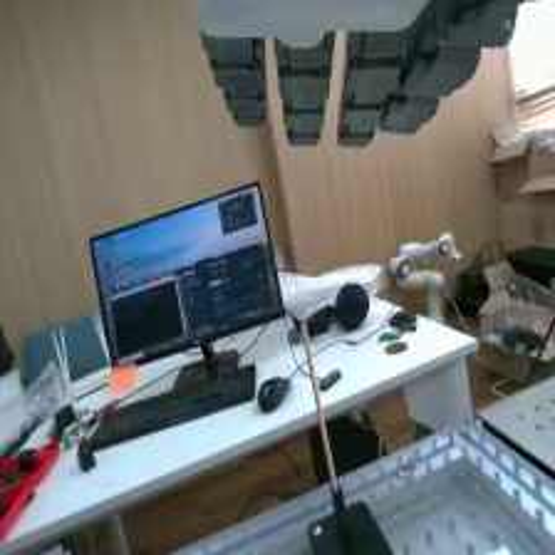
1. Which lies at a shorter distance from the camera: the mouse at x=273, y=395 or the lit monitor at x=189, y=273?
the mouse
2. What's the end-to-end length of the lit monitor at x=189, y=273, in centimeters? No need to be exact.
54 centimeters
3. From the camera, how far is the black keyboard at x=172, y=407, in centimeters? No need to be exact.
90 centimeters
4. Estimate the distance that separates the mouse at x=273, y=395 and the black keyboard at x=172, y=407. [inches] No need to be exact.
12 inches
